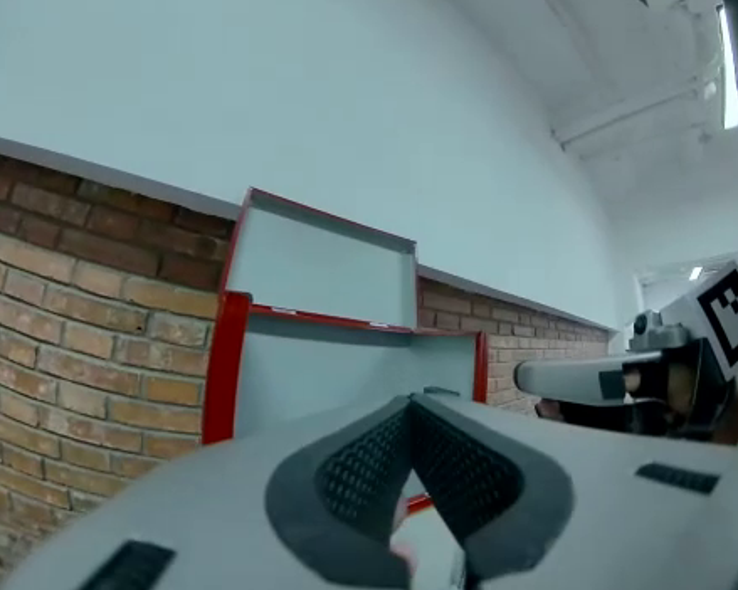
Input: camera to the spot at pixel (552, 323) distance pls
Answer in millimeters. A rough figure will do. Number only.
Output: 1239
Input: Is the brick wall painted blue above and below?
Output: No, the lower part is bare brick.
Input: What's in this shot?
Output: A dark gripper's fingers in front of an open container with red edges, with a wall of brick and pale paint behind and other equipment with a black and white marker on the right.
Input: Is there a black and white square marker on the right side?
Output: Yes, part of one is visible at the right edge.
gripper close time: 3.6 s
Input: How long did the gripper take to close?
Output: 3.6 s
